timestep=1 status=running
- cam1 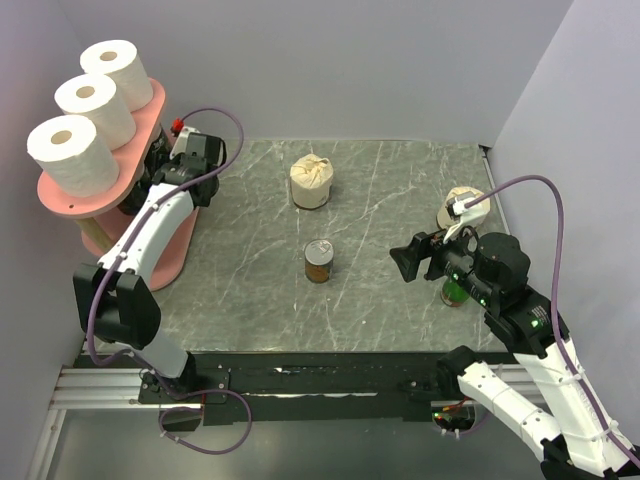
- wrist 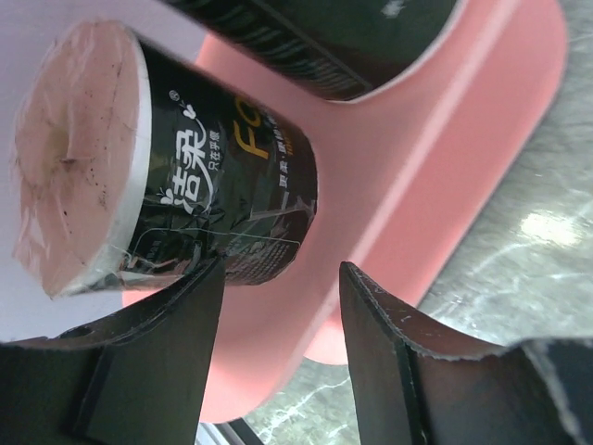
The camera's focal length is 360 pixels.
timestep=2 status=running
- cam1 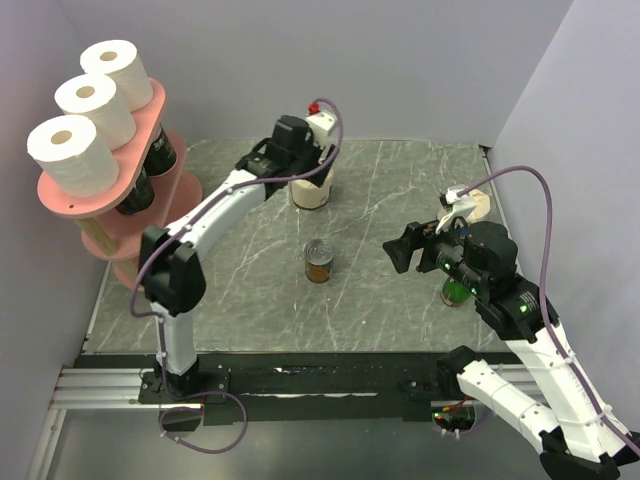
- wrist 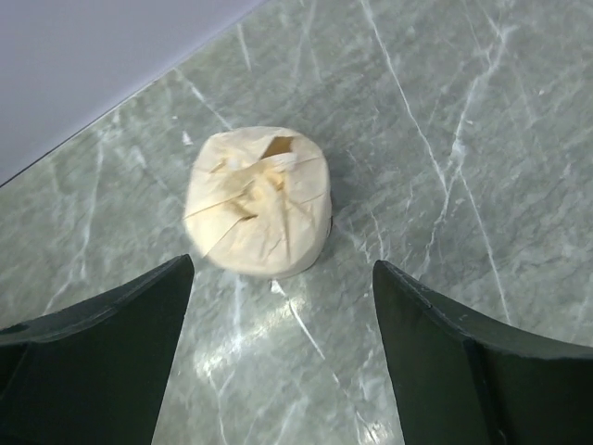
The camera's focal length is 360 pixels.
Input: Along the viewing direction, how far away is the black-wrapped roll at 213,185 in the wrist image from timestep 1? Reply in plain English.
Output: About 13 cm.
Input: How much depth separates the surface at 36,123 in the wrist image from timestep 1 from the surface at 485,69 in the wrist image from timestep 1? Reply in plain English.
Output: The surface at 485,69 in the wrist image from timestep 1 sits 16 cm further back.
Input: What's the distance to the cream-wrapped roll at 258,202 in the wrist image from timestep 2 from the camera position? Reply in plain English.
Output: Its depth is about 26 cm.
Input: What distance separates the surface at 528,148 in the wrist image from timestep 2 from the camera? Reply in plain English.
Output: Depth: 36 cm.
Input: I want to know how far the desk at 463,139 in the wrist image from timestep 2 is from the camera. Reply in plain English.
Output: 37 cm, roughly.
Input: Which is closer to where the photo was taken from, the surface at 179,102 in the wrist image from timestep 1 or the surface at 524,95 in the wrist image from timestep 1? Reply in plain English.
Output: It's the surface at 179,102 in the wrist image from timestep 1.
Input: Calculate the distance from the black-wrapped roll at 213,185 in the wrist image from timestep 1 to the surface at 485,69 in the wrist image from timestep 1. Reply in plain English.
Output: Just about 28 cm.
